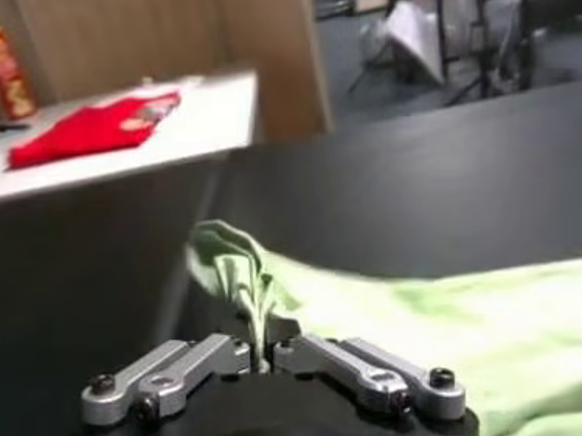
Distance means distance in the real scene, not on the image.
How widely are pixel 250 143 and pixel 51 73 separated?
0.86 meters

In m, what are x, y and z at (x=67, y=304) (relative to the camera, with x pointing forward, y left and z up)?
(0.422, 0.192, -0.075)

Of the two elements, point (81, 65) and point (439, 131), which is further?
point (81, 65)

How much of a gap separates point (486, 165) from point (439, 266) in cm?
15.8

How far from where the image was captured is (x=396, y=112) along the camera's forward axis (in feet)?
9.57

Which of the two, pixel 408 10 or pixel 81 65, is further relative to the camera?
pixel 408 10

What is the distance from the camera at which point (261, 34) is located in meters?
1.15

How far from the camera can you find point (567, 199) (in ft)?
1.36

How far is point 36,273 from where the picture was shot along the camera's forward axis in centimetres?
47.8

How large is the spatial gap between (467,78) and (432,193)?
2.95 metres

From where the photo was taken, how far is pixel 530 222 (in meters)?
0.40

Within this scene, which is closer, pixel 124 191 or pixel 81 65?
pixel 124 191

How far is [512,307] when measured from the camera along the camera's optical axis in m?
0.31

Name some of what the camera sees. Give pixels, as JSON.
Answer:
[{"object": "green fabric", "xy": [252, 290]}]

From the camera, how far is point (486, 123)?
0.56 metres

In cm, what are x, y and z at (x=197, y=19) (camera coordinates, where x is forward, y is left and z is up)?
(133.8, 25.1, 53.4)

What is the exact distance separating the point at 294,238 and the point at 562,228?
0.655 ft

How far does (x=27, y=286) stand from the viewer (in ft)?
1.51
